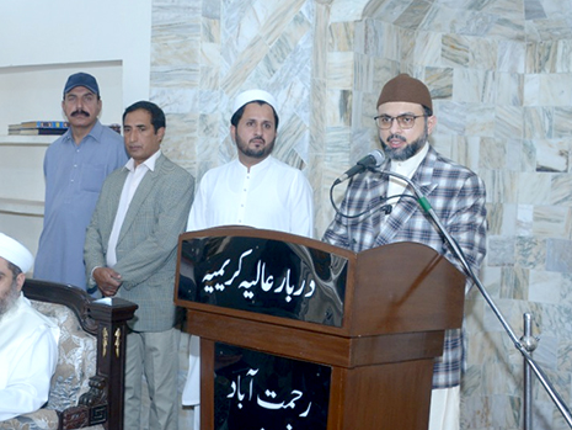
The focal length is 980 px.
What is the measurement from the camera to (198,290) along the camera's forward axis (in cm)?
259

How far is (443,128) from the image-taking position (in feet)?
15.6

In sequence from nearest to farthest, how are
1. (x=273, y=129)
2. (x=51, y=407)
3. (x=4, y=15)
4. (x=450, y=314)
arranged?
(x=450, y=314)
(x=51, y=407)
(x=273, y=129)
(x=4, y=15)

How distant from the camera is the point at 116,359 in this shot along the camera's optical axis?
3.27 meters

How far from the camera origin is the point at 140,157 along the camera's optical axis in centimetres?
420

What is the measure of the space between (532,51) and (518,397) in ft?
5.58

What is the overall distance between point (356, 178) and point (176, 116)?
1595 millimetres

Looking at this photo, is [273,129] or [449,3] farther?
[449,3]

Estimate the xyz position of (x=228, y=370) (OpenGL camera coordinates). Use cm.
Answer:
(-15, -41, -255)

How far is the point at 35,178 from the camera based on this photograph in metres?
5.96

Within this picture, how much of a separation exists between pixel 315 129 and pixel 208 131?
559mm

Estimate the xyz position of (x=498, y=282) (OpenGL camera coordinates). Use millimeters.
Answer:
(1061, -341, -4964)

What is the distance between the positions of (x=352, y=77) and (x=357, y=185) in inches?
45.1

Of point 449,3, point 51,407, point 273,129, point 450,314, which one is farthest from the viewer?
point 449,3

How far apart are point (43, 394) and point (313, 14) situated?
2057mm

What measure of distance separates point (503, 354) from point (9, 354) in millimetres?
2697

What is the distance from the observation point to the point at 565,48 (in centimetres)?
477

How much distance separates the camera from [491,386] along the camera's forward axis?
16.3 feet

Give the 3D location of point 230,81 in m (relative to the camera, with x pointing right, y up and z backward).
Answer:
(-0.26, 0.61, -4.52)

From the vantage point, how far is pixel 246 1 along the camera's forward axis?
14.8 ft

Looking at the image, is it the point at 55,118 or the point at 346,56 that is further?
the point at 55,118

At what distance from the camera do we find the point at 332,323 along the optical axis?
2279 mm
